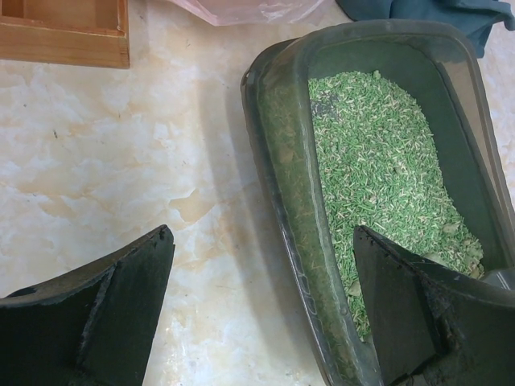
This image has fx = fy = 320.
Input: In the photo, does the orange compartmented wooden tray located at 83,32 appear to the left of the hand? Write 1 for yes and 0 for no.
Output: 1
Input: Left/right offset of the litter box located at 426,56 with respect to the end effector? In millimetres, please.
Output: 176 mm to the right or so.
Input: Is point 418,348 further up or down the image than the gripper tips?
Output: In the image, point 418,348 appears further down.
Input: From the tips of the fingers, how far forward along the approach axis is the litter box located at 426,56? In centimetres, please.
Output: 25.1 cm ahead.
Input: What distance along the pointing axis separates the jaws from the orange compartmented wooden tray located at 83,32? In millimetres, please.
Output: Something like 177 mm.
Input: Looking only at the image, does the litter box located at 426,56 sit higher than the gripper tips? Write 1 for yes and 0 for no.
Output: 1.
